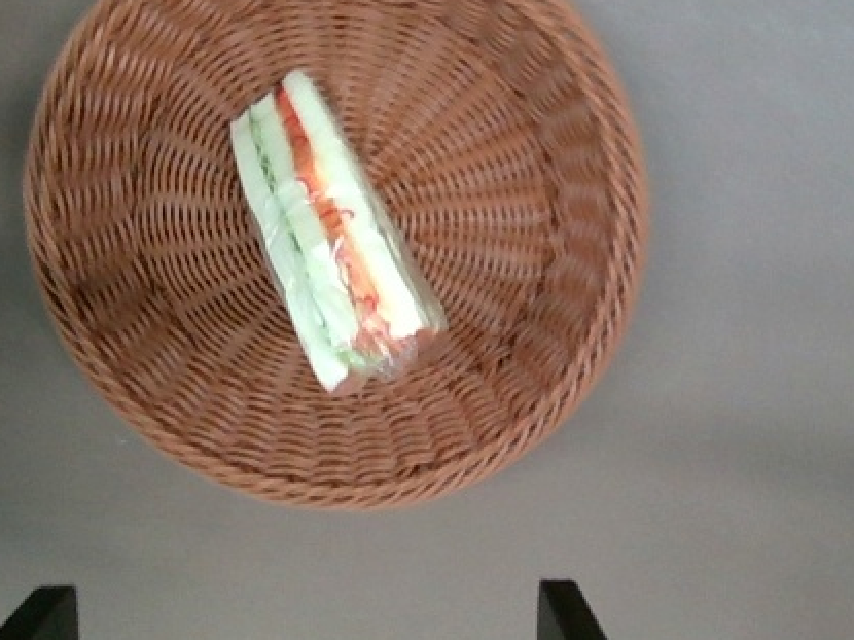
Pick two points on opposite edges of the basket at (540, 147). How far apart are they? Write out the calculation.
True span ≈ 29.1 cm
Opposite edges: (90, 376), (585, 29)
Span in the image = sqrt((585 - 90)^2 + (376 - 29)^2) = 605 px
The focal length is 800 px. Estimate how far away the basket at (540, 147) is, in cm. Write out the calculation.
Depth = focal length * true span / span in the image = 800 * 29.1 / 605 = 38.5 cm
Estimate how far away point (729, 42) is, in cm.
40.4
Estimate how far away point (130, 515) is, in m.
0.477
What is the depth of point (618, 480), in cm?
46.8
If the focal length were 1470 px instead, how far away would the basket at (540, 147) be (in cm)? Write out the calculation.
Depth = focal length * true span / span in the image = 1470 * 29.1 / 605 = 70.7 cm
